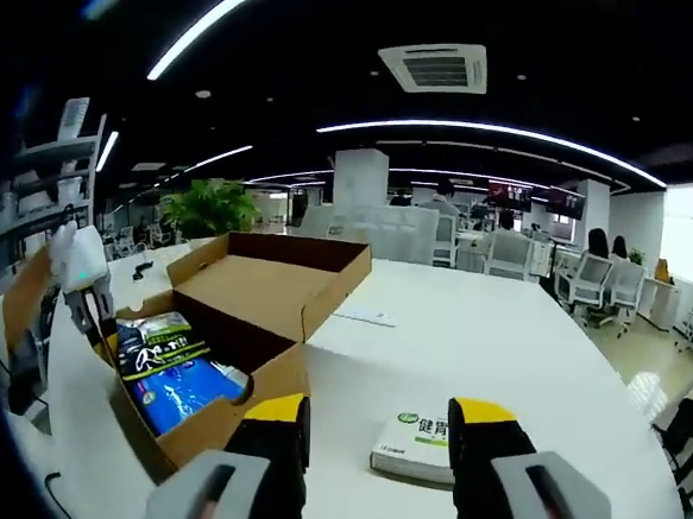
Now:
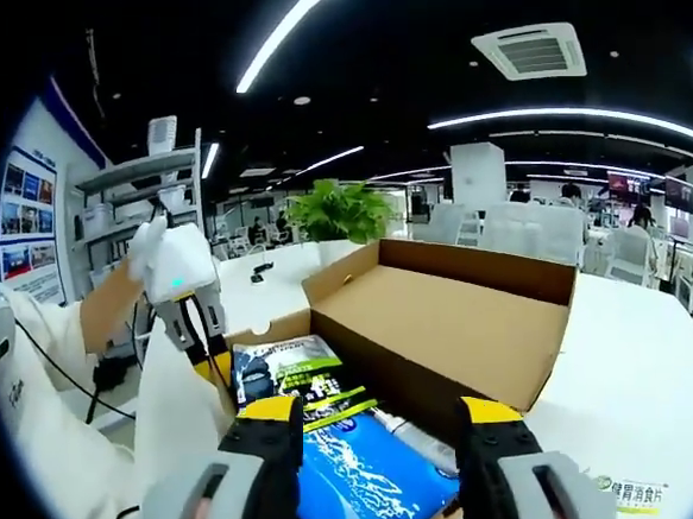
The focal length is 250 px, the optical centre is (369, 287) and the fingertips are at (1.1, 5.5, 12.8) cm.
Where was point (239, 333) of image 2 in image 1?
[120, 310]
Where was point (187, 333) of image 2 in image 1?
[86, 317]
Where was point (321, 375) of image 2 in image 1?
[176, 335]
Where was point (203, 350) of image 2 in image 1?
[98, 333]
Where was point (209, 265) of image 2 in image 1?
[103, 261]
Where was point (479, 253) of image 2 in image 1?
[304, 240]
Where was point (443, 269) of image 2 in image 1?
[277, 255]
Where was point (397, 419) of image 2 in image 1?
[230, 367]
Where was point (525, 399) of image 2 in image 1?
[304, 334]
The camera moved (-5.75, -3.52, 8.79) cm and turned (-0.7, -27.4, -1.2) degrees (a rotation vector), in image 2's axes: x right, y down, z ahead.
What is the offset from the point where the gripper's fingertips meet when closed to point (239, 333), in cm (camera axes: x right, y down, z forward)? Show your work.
Same point in image 1: (120, 310)
Lens distortion: too large to triangulate
Depth by eye ≈ 27.8 cm
Right of the camera ≈ -16.3 cm
Down from the camera ≈ 5.7 cm
From the fingertips = (right, down, depth) - fingertips = (-16.3, 5.7, 27.8) - (1.1, 5.5, 12.8) = (-17.4, 0.2, 15.0) cm
Between the fingers? no
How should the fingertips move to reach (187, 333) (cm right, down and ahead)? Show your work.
Same point in image 1: (86, 317)
Lens distortion: too large to triangulate
Depth by eye ≈ 21.4 cm
Right of the camera ≈ -19.8 cm
Down from the camera ≈ 4.9 cm
From the fingertips = (right, down, depth) - fingertips = (-19.8, 4.9, 21.4) - (1.1, 5.5, 12.8) = (-20.9, -0.6, 8.6) cm
Between the fingers? no
